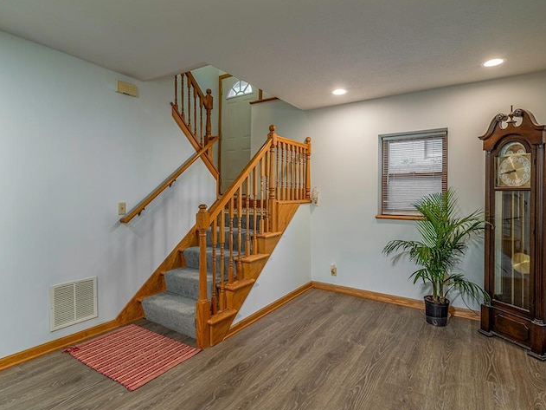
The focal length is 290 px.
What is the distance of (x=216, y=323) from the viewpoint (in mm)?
2519

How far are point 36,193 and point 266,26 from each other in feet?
7.13

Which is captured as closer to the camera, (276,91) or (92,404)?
(92,404)

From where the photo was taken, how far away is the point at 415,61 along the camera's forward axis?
2578mm

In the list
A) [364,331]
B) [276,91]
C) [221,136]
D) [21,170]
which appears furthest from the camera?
[221,136]

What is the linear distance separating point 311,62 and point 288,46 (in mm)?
357

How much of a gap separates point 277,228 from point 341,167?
122 centimetres

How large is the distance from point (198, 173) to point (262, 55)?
5.82 ft

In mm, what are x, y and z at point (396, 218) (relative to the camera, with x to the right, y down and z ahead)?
(1463, 164, 3475)

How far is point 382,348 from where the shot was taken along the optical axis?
246 centimetres

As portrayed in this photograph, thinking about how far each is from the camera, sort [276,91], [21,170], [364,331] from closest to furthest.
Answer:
1. [21,170]
2. [364,331]
3. [276,91]

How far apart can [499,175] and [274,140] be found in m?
2.21

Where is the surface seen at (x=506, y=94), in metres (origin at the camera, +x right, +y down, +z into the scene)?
(2.30, -1.08, 2.89)

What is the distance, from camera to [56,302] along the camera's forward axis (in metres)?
2.45

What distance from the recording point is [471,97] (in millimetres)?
3061

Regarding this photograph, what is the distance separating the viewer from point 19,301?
2253 mm

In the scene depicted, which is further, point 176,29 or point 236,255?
point 236,255

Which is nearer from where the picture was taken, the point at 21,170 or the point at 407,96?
the point at 21,170

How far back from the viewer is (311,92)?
3.35m

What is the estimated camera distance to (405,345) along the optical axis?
2.52m

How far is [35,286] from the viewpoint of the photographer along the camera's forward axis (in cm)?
234

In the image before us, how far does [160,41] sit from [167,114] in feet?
3.82

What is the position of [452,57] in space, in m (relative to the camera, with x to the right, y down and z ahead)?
(1.52, -1.24, 2.49)
